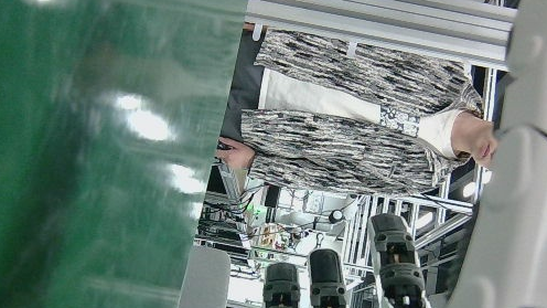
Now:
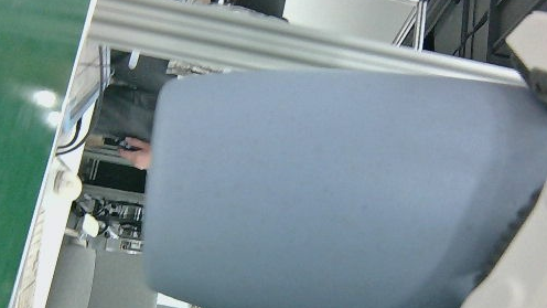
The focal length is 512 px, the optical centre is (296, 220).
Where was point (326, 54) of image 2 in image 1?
[464, 24]
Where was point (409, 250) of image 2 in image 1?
out of view
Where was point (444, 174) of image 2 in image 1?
out of view
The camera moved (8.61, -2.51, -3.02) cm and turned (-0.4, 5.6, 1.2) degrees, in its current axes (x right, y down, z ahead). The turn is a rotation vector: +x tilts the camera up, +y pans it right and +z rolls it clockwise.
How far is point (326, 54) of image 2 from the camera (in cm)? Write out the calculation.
In image 1: (464, 24)
Lens distortion: small
Without the rotation = (464, 24) rotated by (0.4, -5.6, -1.2) degrees = (406, 22)
Shift in x = 406 − 326 = 80 px
Pixels from centre = 406 − 296 = 110 px
Depth = (focal length × move right − pixels from centre × move ahead) / shift = (512 × 8.61 − 110 × (-3.02)) / 80 = (4408.32 − (-332.2)) / 80 = 4740.52 / 80 = 59.3 cm
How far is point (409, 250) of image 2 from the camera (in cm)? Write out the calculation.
In image 1: out of view, so can't triangulate
Depth by eye ≈ 10.0 cm
